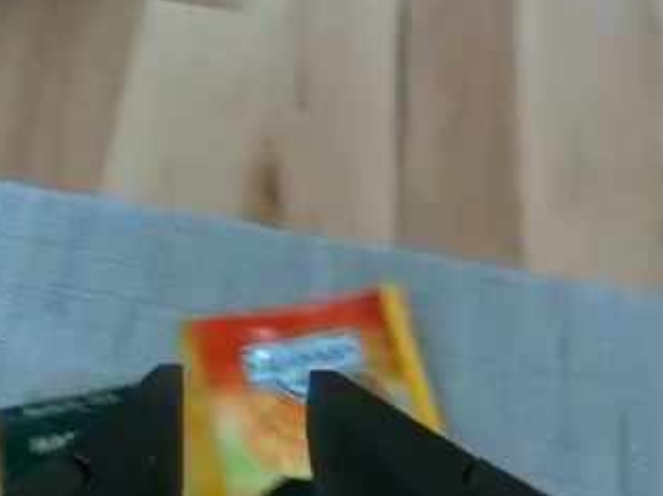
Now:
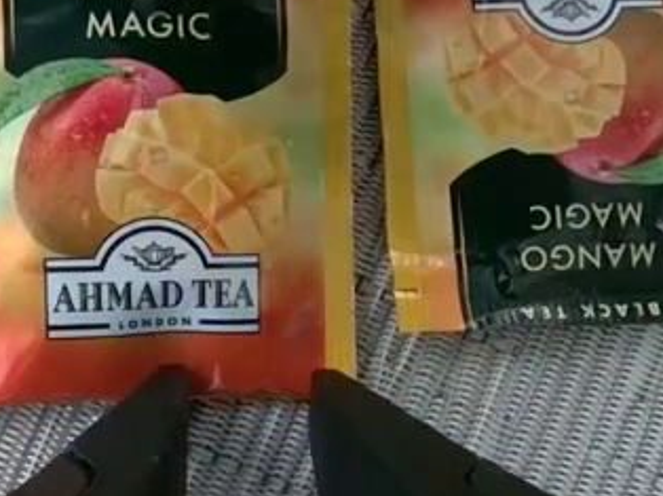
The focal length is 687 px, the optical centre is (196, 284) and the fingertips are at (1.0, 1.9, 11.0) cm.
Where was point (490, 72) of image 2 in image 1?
[264, 427]
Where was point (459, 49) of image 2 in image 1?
[244, 415]
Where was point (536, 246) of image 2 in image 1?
out of view
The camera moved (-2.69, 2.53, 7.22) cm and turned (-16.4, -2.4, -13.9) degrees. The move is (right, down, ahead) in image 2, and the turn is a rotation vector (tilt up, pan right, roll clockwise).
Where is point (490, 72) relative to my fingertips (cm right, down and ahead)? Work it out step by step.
Match in image 1: (264, 427)
Lens distortion: small
Without the rotation = (264, 427) rotated by (16.4, 2.4, 13.9) degrees = (279, 246)
Parallax in x = 279 - 490 = -211 px
Pixels from centre = 279 - 196 = 83 px
Depth = (focal length × move right - pixels from centre × move ahead) / parallax = (687 × (-2.69) - 83 × 7.22) / (-211) = (-1848.03 - 599.26) / (-211) = -2447.29 / (-211) = 11.6 cm
Right of the camera = (x - centre x) × depth / focal length = (490 - 196) × 11.6 / 687 = 5.0 cm
Down from the camera = (y - centre y) × depth / focal length = (72 - 284) × 11.6 / 687 = -3.6 cm
From the fingertips = (right, down, depth) - fingertips = (5.0, -3.6, 11.6) - (1.0, 1.9, 11.0) = (4.0, -5.5, 0.6) cm
Between the fingers? no
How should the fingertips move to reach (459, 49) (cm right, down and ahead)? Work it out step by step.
Match in image 1: (244, 415)
Lens distortion: small
Without the rotation = (244, 415) rotated by (16.4, 2.4, 13.9) degrees = (263, 230)
Parallax in x = 263 - 459 = -196 px
Pixels from centre = 263 - 196 = 67 px
Depth = (focal length × move right - pixels from centre × move ahead) / parallax = (687 × (-2.69) - 67 × 7.22) / (-196) = (-1848.03 - 483.74) / (-196) = -2331.77 / (-196) = 11.9 cm
Right of the camera = (x - centre x) × depth / focal length = (459 - 196) × 11.9 / 687 = 4.6 cm
Down from the camera = (y - centre y) × depth / focal length = (49 - 284) × 11.9 / 687 = -4.1 cm
From the fingertips = (right, down, depth) - fingertips = (4.6, -4.1, 11.9) - (1.0, 1.9, 11.0) = (3.6, -6.0, 0.9) cm
Between the fingers? no
